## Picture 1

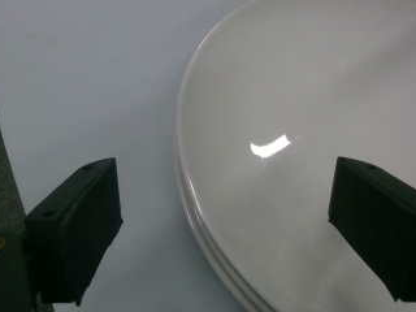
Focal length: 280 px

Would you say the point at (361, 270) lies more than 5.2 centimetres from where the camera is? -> yes
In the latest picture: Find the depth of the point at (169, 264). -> 12.7 centimetres
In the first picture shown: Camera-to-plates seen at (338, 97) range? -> 16.8 centimetres
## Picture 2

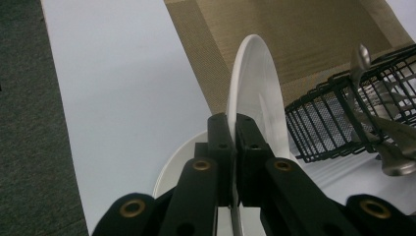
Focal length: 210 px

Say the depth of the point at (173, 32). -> 34.7 centimetres
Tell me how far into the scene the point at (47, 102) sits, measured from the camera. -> 94.1 centimetres
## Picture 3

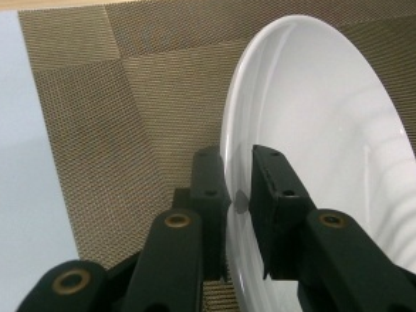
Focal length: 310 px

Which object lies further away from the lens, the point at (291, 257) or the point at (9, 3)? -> the point at (9, 3)
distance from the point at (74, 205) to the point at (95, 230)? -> 1.8 centimetres
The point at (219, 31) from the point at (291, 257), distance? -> 20.3 centimetres
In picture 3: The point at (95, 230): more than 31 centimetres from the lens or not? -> no
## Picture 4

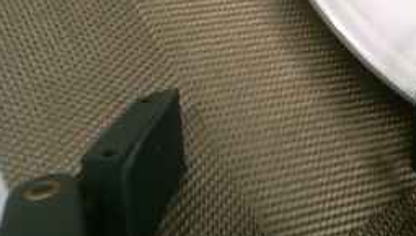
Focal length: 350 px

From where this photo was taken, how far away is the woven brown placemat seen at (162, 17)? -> 12.1 centimetres
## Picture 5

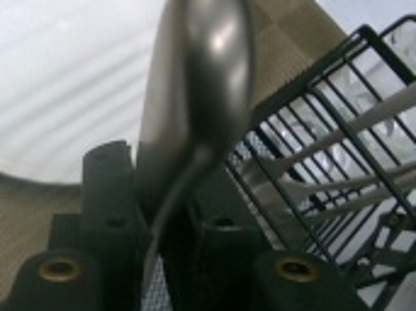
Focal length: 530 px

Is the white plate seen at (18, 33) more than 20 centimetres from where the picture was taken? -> yes
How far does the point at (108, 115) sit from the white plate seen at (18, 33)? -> 7.6 centimetres
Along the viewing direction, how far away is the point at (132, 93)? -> 33.1 centimetres
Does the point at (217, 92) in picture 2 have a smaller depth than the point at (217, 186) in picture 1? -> no
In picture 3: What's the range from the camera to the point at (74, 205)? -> 16.8 centimetres
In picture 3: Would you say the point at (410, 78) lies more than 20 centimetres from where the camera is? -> yes
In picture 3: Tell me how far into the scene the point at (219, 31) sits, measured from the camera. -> 24.1 centimetres
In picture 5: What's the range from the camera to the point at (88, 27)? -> 33.5 centimetres
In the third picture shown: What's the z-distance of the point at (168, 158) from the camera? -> 19.1 centimetres
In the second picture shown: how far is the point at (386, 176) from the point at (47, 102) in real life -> 117.8 centimetres
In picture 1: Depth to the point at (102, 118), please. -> 16.0 centimetres
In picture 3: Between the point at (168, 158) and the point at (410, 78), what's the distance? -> 23.7 centimetres
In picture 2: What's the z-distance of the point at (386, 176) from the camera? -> 33.0 centimetres
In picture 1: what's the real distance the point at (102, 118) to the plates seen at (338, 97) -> 13.9 centimetres
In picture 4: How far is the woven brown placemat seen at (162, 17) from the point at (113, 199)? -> 7.3 centimetres
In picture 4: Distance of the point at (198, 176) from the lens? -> 10.8 centimetres
